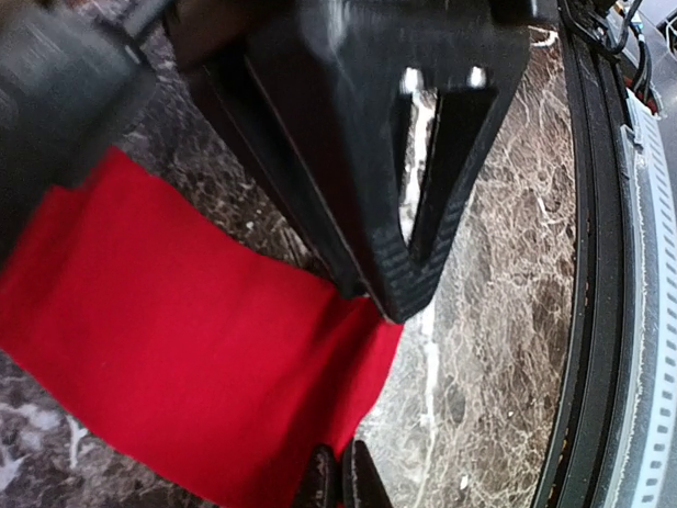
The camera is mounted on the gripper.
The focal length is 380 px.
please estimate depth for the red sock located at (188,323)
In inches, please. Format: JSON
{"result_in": 4.3}
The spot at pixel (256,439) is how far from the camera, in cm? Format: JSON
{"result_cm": 10.3}
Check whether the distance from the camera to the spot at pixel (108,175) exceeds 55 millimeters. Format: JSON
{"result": true}
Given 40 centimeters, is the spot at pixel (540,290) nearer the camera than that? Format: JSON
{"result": true}
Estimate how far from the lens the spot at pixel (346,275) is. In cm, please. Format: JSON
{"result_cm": 10.8}
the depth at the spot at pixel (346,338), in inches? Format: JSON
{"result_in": 4.6}
